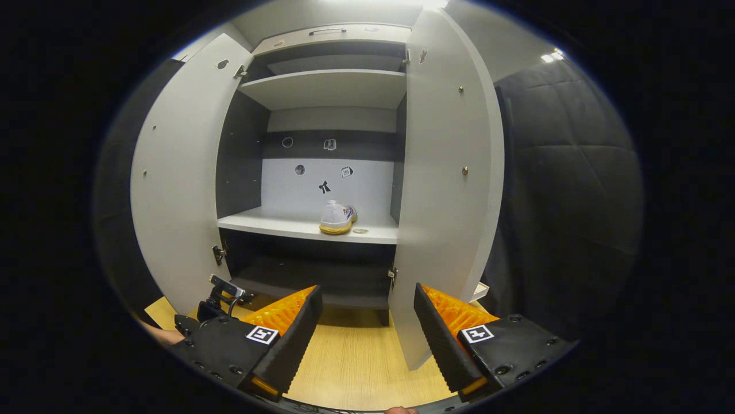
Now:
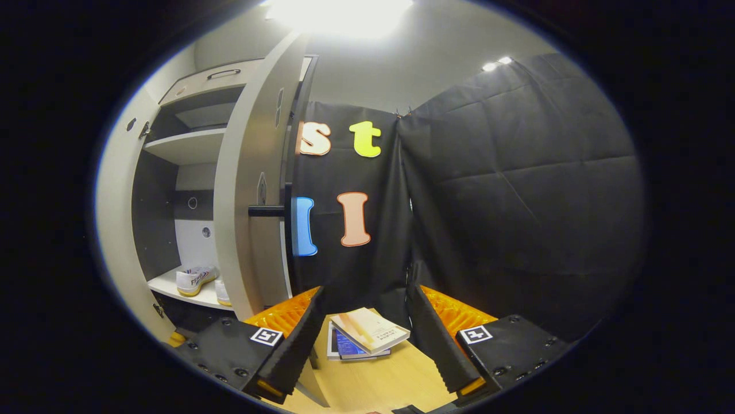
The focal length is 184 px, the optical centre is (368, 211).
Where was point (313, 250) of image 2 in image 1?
hidden
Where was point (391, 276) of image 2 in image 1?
hidden
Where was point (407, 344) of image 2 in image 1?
[479, 305]
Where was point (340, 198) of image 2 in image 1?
hidden
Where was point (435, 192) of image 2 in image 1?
[519, 159]
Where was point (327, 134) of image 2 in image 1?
hidden
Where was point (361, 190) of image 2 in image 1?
hidden
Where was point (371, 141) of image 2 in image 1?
hidden
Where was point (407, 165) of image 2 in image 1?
hidden
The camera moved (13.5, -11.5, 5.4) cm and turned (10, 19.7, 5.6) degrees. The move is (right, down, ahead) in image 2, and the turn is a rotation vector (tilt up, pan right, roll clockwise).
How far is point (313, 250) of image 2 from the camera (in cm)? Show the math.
Match in image 1: hidden, so can't triangulate
Depth ≈ 84.6 cm
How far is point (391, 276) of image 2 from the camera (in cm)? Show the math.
Match in image 1: hidden, so can't triangulate
Depth ≈ 102.9 cm
